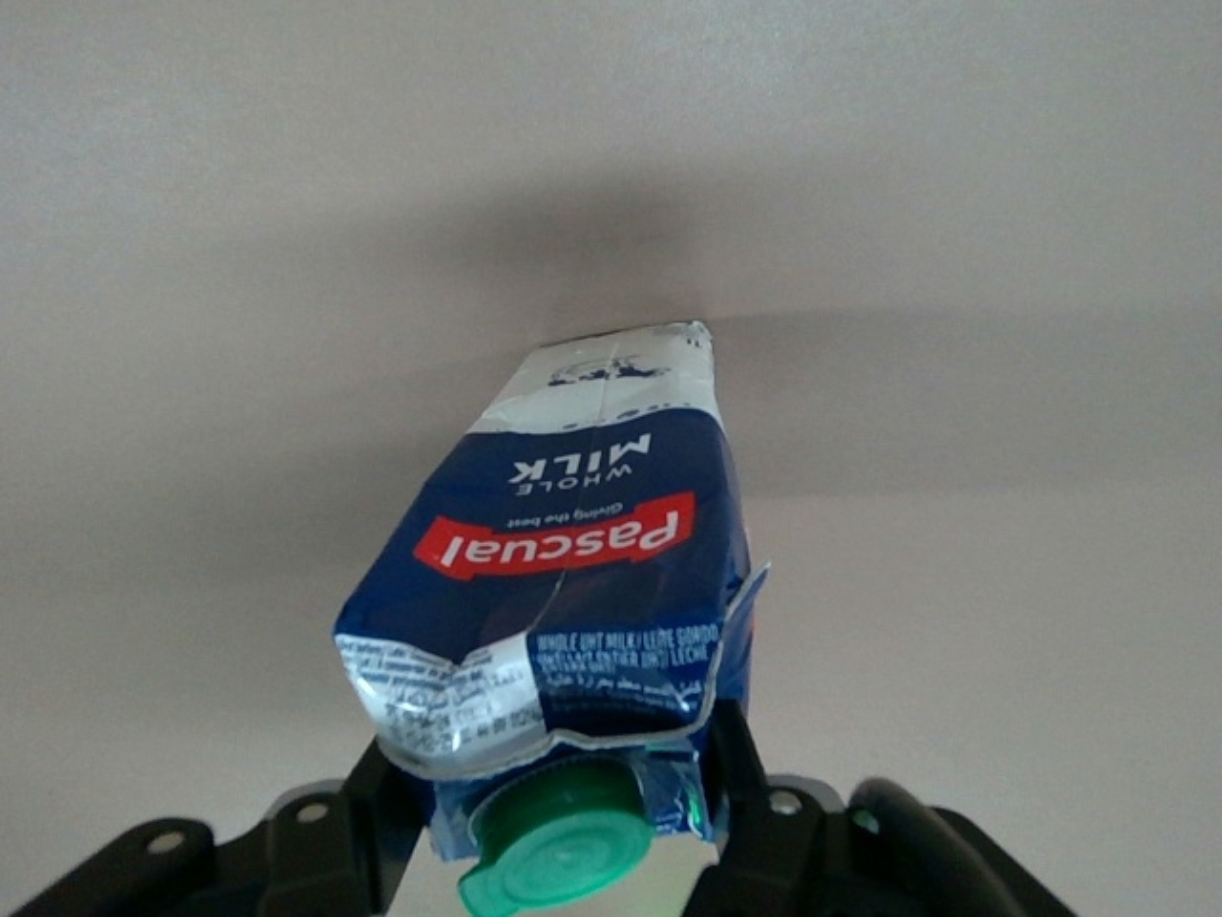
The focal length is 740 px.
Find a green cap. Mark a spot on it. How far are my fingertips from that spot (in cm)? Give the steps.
Where the fingertips would meet: pixel (566, 730), depth ≈ 16.4 cm
Green cap: pixel (564, 849), depth ≈ 12.3 cm
Ahead = object depth − fingertip depth = 12.3 − 16.4 = -4.1 cm
Right of the fingertips ≈ 0.2 cm
Down from the fingertips ≈ 0.5 cm
Total distance = √(ahead² + right² + down²) = √((-4.1)² + 0.2² + 0.5²) = 4.1 cm
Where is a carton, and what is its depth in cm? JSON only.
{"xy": [573, 575], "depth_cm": 13.1}
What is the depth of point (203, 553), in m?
0.37
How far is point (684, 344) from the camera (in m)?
0.25
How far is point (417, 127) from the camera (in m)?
0.27
